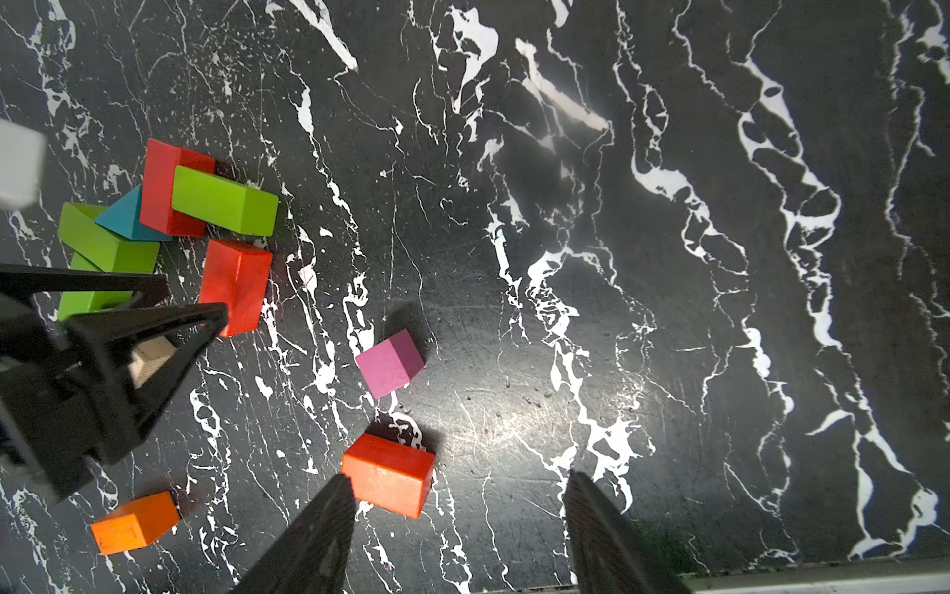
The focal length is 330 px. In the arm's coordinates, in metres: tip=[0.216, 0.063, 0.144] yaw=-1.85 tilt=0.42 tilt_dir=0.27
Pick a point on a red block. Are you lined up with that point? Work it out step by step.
Red block: at (235, 277)
Where the gripper would land: (517, 359)
Gap right in the image ≈ -0.193 m
Gap up in the image ≈ 0.050 m
Image right, in the arm's axes = (cos(yaw), sin(yaw)) = (cos(-1.85), sin(-1.85)) = (-0.276, -0.961)
Image up, in the arm's axes = (-sin(yaw), cos(yaw)) = (0.961, -0.276)
Move = gap right × image right + gap up × image up = -0.193 × (-0.276, -0.961) + 0.050 × (0.961, -0.276) = (0.101, 0.172) m
New position = tip + move = (0.216, 0.063) + (0.101, 0.172) = (0.317, 0.235) m
Distance to move = √(0.101² + 0.172²) = 0.199 m
Lined up (within 0.02 m)? 0.199 ≥ 0.02, so no
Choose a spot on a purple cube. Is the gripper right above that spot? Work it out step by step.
Purple cube: at (391, 364)
Where the gripper would land: (517, 359)
Gap right in the image ≈ -0.077 m
Gap up in the image ≈ 0.000 m
Image right, in the arm's axes = (cos(yaw), sin(yaw)) = (cos(-1.85), sin(-1.85)) = (-0.276, -0.961)
Image up, in the arm's axes = (-sin(yaw), cos(yaw)) = (0.961, -0.276)
Move = gap right × image right + gap up × image up = -0.077 × (-0.276, -0.961) + 0.000 × (0.961, -0.276) = (0.021, 0.074) m
New position = tip + move = (0.216, 0.063) + (0.021, 0.074) = (0.237, 0.137) m
Distance to move = √(0.021² + 0.074²) = 0.077 m
Lined up (within 0.02 m)? 0.077 ≥ 0.02, so no
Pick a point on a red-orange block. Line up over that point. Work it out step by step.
Red-orange block: at (387, 469)
Where the gripper would land: (517, 359)
Gap right in the image ≈ -0.082 m
Gap up in the image ≈ -0.068 m
Image right, in the arm's axes = (cos(yaw), sin(yaw)) = (cos(-1.85), sin(-1.85)) = (-0.276, -0.961)
Image up, in the arm's axes = (-sin(yaw), cos(yaw)) = (0.961, -0.276)
Move = gap right × image right + gap up × image up = -0.082 × (-0.276, -0.961) + (-0.068) × (0.961, -0.276) = (-0.043, 0.098) m
New position = tip + move = (0.216, 0.063) + (-0.043, 0.098) = (0.173, 0.161) m
Distance to move = √((-0.043)² + 0.098²) = 0.107 m
Lined up before the move (within 0.02 m)? 0.107 ≥ 0.02, so no
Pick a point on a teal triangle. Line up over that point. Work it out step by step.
Teal triangle: at (120, 217)
Where the gripper would land: (517, 359)
Gap right in the image ≈ -0.292 m
Gap up in the image ≈ 0.090 m
Image right, in the arm's axes = (cos(yaw), sin(yaw)) = (cos(-1.85), sin(-1.85)) = (-0.276, -0.961)
Image up, in the arm's axes = (-sin(yaw), cos(yaw)) = (0.961, -0.276)
Move = gap right × image right + gap up × image up = -0.292 × (-0.276, -0.961) + 0.090 × (0.961, -0.276) = (0.167, 0.256) m
New position = tip + move = (0.216, 0.063) + (0.167, 0.256) = (0.383, 0.319) m
Distance to move = √(0.167² + 0.256²) = 0.306 m
Lined up before the move (within 0.02 m)? 0.306 ≥ 0.02, so no
